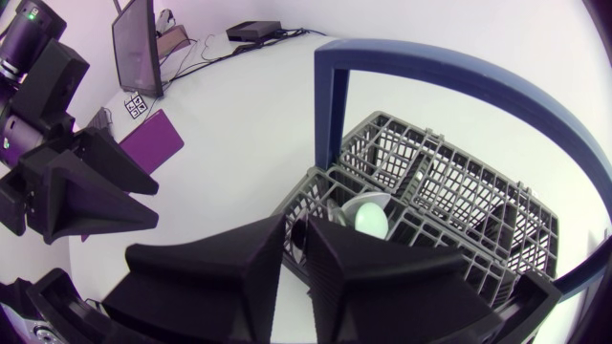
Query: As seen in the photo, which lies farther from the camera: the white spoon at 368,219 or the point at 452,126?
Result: the point at 452,126
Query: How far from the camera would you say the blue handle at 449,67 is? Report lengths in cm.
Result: about 5.0 cm
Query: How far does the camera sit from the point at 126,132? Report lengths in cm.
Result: about 50.3 cm
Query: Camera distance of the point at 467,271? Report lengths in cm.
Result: about 8.5 cm
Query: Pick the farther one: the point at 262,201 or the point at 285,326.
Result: the point at 262,201
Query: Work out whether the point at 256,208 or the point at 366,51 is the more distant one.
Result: the point at 256,208
